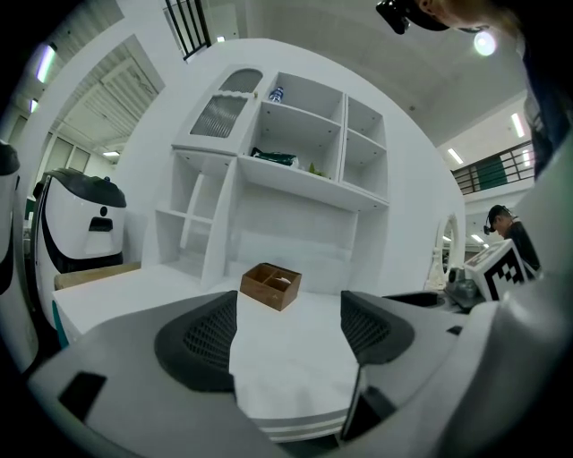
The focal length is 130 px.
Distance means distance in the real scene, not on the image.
Query: Please give distance of the spot at pixel (352,141) from the spot at pixel (299,254).
Result: 67.1 centimeters.
Query: Depth check: which is nearer the camera, the spot at pixel (215,242) or the spot at pixel (299,254)?
Result: The spot at pixel (215,242).
Query: Estimate the true distance between the spot at pixel (215,242) and the spot at pixel (221,341).
Result: 44.5 centimeters.
Query: distance camera the spot at pixel (218,173)
Result: 58.5 centimeters.
Query: the depth at the spot at pixel (352,141)?
Result: 59.8 centimeters.
